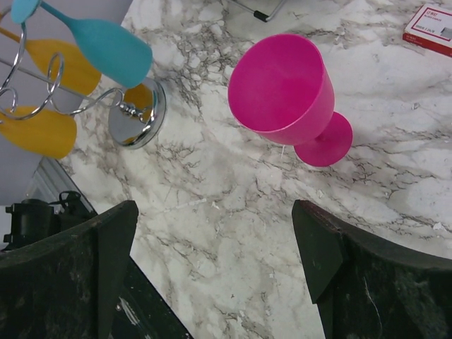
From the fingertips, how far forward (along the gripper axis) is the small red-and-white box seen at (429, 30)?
about 23.0 cm

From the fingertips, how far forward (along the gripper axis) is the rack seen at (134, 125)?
about 32.4 cm

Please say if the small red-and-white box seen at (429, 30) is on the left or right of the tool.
right

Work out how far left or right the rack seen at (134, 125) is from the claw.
left: 16.4 cm

